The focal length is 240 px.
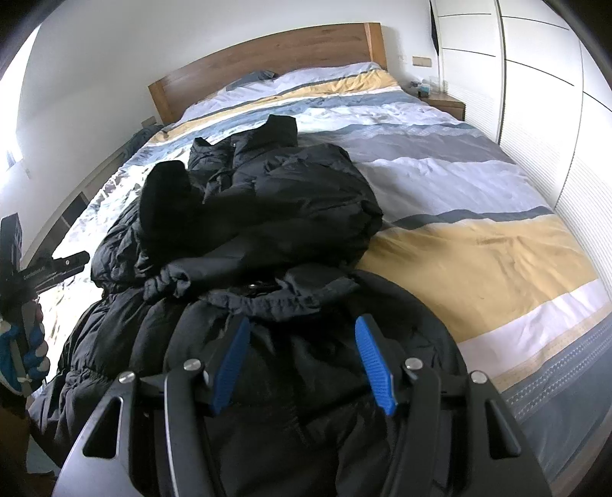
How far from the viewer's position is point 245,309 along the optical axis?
0.646ft

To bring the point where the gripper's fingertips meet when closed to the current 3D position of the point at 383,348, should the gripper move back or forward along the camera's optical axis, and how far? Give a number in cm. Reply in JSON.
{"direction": "back", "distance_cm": 4.5}

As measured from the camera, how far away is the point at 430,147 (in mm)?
470

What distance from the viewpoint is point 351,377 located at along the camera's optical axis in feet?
0.570

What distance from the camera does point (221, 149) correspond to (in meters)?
0.524

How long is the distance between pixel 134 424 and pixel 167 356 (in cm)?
15.9

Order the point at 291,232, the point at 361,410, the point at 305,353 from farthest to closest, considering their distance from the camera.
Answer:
the point at 291,232, the point at 305,353, the point at 361,410

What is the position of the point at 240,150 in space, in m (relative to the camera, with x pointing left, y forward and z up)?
(0.144, 0.496, 0.247)

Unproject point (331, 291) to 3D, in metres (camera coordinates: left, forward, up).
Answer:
(-0.022, 0.177, -0.026)

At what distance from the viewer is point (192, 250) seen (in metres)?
0.262

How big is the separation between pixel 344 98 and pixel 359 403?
4.003 ft

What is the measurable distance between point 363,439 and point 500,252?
296 mm

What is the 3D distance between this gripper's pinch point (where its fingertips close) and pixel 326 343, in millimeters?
80

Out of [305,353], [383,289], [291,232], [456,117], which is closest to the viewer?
[305,353]

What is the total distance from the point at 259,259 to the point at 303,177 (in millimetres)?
130

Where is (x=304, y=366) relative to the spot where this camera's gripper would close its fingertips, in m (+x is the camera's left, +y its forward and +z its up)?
(-0.001, 0.051, -0.054)

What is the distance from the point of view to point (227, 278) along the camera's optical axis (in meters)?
0.225

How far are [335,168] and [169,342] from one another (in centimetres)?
31.2

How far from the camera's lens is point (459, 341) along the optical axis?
0.636 feet

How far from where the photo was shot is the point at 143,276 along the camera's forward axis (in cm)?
26.8

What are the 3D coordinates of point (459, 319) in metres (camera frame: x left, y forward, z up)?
(-0.171, 0.210, -0.068)

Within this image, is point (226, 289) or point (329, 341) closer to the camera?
point (329, 341)

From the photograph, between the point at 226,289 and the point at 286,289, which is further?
the point at 226,289

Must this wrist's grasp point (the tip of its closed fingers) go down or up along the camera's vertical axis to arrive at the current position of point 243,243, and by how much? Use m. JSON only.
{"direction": "up", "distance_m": 0.051}

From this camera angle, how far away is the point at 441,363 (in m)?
0.146

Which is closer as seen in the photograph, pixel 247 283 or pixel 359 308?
pixel 359 308

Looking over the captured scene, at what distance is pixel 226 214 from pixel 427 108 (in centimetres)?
91.2
